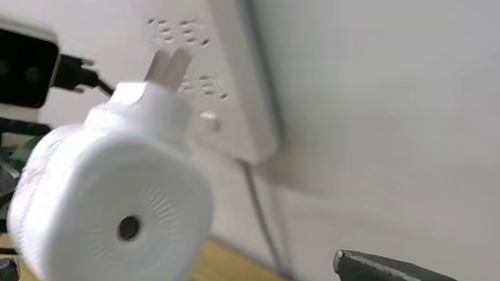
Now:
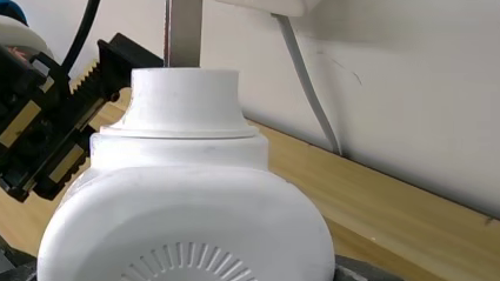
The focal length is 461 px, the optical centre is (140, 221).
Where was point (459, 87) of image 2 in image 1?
[370, 231]
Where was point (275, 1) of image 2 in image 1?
[238, 148]
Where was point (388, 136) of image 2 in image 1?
[322, 266]
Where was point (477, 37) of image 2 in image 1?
[378, 197]
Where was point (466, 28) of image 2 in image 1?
[371, 190]
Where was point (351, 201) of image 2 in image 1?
out of view
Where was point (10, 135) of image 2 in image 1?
moved
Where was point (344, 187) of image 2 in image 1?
out of view
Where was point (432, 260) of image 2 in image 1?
out of view
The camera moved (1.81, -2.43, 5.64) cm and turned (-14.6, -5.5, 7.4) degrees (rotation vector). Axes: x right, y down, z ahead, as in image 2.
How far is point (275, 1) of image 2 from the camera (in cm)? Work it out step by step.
In image 1: (238, 148)
Lens distortion: small
With the camera's turn undone = (238, 148) rotated by (14.6, 5.5, -7.4) degrees = (276, -1)
Shift in y = -1 - 1 = -2 px, too small to triangulate
Depth by eye ≈ 25.7 cm
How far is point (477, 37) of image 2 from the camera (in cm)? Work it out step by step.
In image 1: (378, 197)
Lens distortion: too large to triangulate
Depth by eye ≈ 21.8 cm
